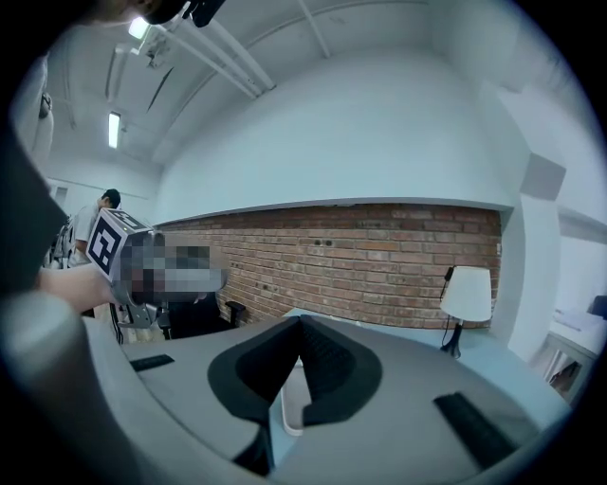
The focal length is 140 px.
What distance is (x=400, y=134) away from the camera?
548mm

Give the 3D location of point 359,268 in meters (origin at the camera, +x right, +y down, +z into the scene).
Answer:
(0.320, 0.152, 0.742)

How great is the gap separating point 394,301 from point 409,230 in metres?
0.38

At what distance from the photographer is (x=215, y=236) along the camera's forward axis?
135.2 cm

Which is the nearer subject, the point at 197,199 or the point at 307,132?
the point at 307,132

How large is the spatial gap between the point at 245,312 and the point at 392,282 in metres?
1.11

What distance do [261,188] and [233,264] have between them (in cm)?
70.5

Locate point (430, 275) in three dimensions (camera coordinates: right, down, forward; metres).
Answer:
(0.654, 0.175, 0.572)

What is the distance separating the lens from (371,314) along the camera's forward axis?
27.13 inches

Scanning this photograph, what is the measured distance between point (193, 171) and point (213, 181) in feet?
2.43

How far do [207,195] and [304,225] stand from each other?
1.12 m

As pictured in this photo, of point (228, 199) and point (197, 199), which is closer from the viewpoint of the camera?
point (228, 199)

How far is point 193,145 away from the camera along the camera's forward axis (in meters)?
1.78

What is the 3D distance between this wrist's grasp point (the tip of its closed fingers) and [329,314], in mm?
806

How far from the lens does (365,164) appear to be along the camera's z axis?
2.069 feet

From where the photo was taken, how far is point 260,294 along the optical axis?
3.371 feet

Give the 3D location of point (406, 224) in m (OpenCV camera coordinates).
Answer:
(0.547, -0.087, 0.645)

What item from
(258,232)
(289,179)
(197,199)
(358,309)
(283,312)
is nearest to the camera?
(358,309)

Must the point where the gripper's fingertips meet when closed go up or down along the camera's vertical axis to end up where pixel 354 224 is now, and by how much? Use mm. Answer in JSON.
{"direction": "up", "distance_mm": 147}

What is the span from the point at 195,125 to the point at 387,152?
3083 mm

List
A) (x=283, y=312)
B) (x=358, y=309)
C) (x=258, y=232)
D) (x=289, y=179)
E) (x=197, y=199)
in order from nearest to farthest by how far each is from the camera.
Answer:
(x=358, y=309), (x=289, y=179), (x=283, y=312), (x=258, y=232), (x=197, y=199)

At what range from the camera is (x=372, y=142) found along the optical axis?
24.26 inches

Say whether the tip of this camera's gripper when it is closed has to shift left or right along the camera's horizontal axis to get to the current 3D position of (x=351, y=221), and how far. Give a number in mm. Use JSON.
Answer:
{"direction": "right", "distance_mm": 290}

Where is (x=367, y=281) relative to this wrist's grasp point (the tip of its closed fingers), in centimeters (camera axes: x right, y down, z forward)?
(36.5, 17.0, 61.1)

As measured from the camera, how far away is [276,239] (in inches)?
39.22

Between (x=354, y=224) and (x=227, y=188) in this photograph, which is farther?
(x=227, y=188)

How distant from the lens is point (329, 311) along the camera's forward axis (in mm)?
794
